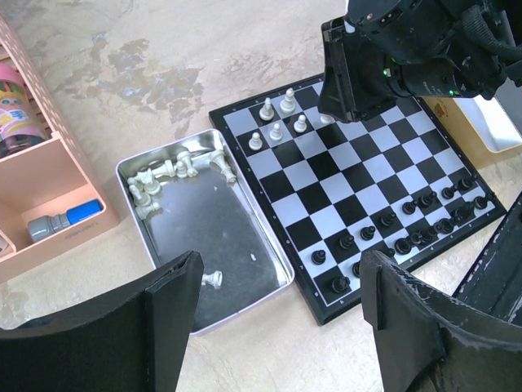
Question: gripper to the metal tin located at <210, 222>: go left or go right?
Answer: left

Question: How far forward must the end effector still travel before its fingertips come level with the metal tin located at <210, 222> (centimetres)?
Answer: 16.5 cm

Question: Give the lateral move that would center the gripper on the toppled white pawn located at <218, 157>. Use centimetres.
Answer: left by 9.2 cm

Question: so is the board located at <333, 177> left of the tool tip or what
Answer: no

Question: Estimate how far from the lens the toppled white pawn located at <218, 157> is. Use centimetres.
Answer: 40.8 cm

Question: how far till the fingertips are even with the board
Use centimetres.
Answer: 22.4 cm

